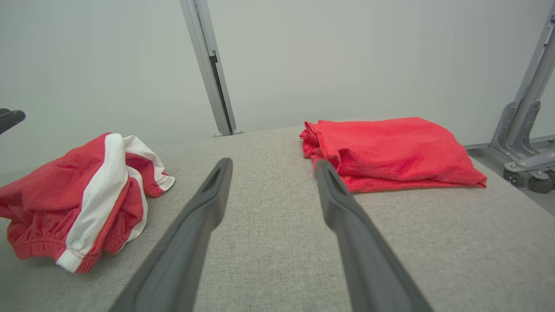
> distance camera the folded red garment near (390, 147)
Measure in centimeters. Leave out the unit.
27.1
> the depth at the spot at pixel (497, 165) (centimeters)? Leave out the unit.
73.5
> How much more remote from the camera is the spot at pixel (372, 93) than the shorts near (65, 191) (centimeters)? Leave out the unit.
49.5
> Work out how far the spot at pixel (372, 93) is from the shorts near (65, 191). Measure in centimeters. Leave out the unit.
75.7
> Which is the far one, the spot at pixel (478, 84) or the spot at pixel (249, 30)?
spot at pixel (478, 84)
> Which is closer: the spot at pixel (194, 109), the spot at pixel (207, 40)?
spot at pixel (207, 40)
